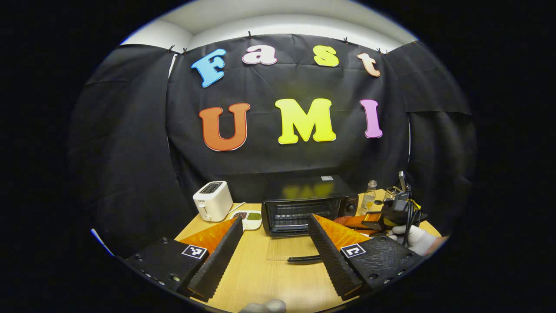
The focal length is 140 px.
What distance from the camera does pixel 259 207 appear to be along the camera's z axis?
668mm

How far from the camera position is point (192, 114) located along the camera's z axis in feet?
2.229

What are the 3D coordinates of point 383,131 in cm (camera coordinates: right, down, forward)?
(72.4, -21.4, 71.2)

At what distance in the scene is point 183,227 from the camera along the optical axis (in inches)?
26.22

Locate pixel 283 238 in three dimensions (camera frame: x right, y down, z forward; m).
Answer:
(0.028, 0.333, 0.441)

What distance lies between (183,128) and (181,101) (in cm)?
20.5

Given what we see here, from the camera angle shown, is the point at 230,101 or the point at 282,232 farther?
the point at 230,101

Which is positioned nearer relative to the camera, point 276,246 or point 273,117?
point 276,246

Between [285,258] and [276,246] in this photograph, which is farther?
[276,246]

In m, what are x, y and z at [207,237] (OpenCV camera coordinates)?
(-0.058, 0.075, 0.089)

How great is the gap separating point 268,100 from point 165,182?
80.8 centimetres

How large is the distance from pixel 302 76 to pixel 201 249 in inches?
36.00

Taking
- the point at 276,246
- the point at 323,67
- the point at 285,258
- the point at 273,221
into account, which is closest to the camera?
the point at 285,258

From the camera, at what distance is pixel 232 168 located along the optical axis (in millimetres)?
745

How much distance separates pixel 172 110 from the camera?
2.060 feet

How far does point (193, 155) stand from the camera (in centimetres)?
71.2

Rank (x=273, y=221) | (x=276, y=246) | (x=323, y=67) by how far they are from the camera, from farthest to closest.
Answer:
(x=323, y=67)
(x=273, y=221)
(x=276, y=246)

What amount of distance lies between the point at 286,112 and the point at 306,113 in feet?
0.395

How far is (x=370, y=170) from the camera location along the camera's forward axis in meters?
0.758

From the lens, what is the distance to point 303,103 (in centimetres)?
72.5

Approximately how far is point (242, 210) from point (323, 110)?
754mm

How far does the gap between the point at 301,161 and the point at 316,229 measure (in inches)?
25.58

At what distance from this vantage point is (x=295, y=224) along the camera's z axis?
46.3cm
